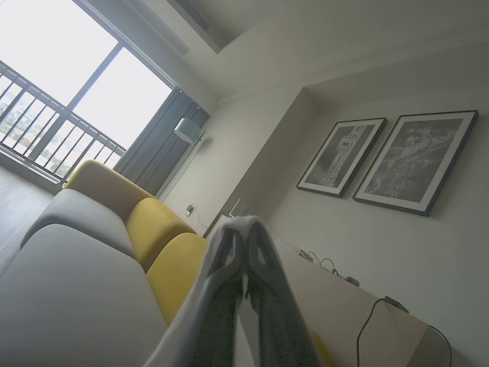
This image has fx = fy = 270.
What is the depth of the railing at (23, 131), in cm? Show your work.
Actual size ≈ 79.4 cm
Endpoints: (10, 151), (49, 96)
Apparent size = √((49 - 10)² + (151 - 96)²) = 67 px
Distance = focal length · actual size / apparent size = 270 · 79.4 / 67 = 320.0 cm
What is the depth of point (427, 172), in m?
1.309
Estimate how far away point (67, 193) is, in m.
2.124
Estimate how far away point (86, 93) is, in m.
3.279
